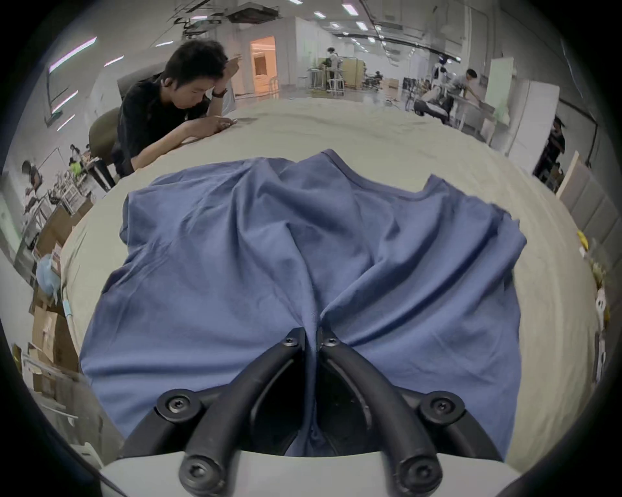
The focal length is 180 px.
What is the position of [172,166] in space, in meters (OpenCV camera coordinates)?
(-0.271, -0.162, 0.269)

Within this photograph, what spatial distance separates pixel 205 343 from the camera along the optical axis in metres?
0.099

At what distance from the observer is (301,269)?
0.123m

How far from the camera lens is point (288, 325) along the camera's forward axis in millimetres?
106

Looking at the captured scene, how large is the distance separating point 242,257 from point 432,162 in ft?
1.053

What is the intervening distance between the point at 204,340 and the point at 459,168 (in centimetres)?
43.1

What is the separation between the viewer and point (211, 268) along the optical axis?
5.21 inches

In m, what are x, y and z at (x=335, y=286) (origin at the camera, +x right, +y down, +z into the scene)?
(0.016, 0.025, 0.121)

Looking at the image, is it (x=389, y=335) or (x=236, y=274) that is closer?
(x=389, y=335)

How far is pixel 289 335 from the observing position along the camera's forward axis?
0.093 metres

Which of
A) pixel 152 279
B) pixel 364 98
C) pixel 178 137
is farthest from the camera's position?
pixel 364 98

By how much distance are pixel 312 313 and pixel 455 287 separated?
0.363 feet

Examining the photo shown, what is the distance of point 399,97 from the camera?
371.9cm

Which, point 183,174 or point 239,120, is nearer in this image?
point 183,174

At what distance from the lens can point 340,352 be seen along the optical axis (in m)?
0.075

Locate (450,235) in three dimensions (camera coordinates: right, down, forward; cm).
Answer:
(12.7, -1.3, 13.7)

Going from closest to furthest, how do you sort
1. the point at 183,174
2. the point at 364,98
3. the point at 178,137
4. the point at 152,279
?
the point at 152,279
the point at 183,174
the point at 178,137
the point at 364,98

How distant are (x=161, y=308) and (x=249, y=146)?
0.274 metres

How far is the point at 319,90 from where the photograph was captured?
4116 millimetres

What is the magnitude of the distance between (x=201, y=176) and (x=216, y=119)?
0.990 ft

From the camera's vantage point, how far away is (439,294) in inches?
4.41

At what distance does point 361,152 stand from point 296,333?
10.25 inches

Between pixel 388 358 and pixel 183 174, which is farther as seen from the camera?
pixel 183 174
